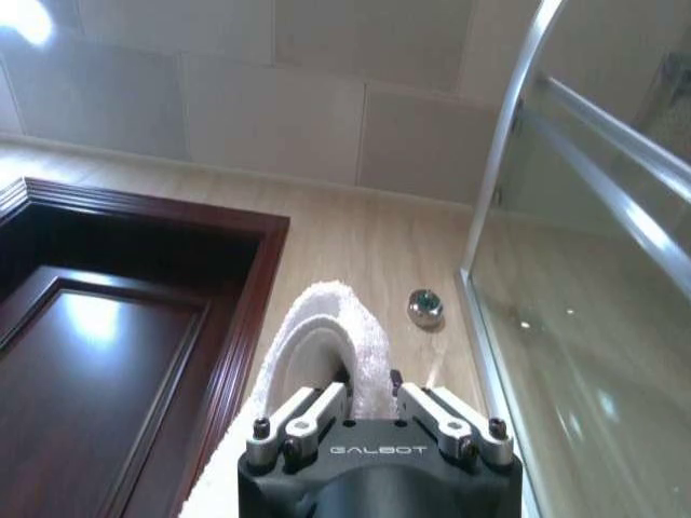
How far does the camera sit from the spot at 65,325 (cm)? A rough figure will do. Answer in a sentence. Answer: From where the picture was taken, the spot at 65,325 is about 86 cm away.
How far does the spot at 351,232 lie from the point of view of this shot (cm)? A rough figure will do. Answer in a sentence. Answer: The distance between the lens and the spot at 351,232 is 107 cm.
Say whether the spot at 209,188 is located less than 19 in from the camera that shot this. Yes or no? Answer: No.
